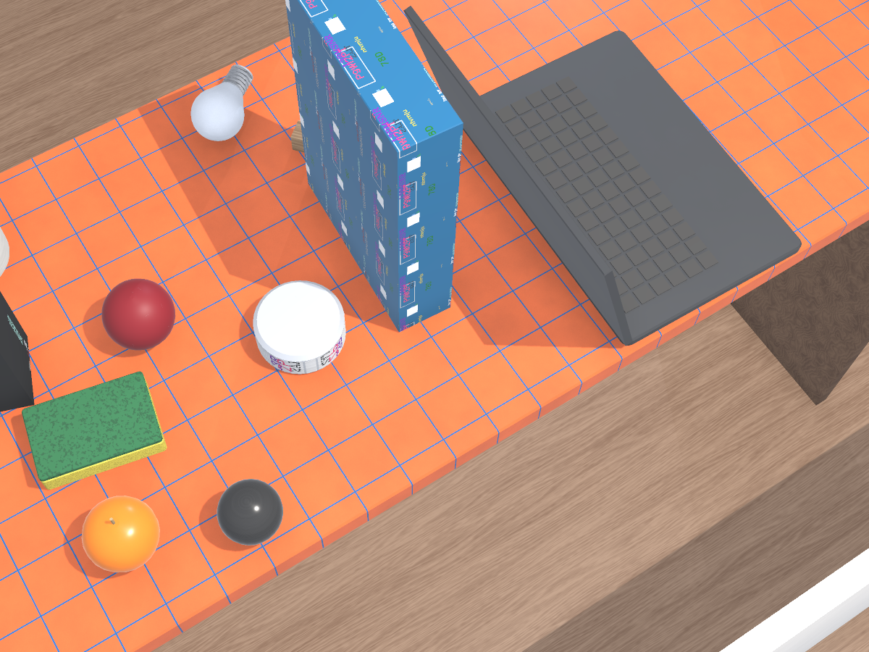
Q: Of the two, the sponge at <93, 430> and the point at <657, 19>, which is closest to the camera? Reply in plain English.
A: The closer one is the sponge at <93, 430>.
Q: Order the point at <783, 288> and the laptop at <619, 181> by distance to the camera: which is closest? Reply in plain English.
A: Closer: the laptop at <619, 181>
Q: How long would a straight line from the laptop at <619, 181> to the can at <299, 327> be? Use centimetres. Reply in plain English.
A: My estimate is 36 cm.
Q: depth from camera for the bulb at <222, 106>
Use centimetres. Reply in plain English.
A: Maybe 124 cm.
